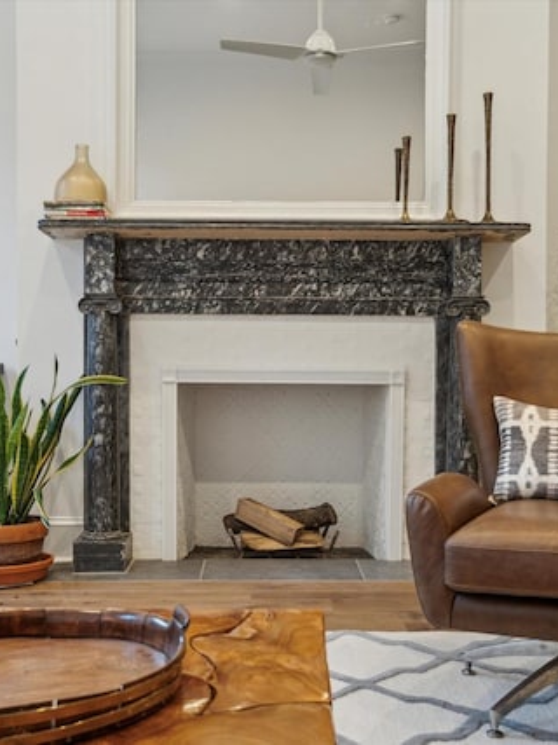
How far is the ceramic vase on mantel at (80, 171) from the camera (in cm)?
293.9
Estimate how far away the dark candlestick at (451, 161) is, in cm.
298.0
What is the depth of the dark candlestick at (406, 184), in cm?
303.9
